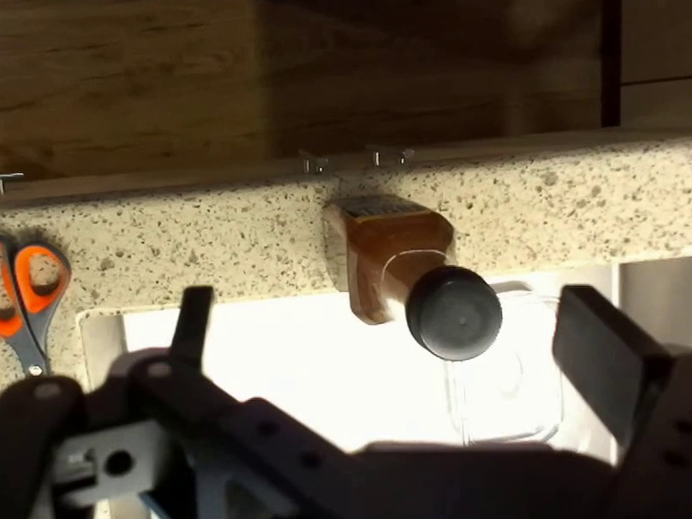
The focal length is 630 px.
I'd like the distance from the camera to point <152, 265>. Close to 468 millimetres.
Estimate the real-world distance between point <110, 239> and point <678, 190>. 447 millimetres or so.
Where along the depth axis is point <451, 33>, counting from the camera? Point <451, 33> sits about 1345 millimetres away.
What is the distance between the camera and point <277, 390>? Estimated at 675 millimetres.
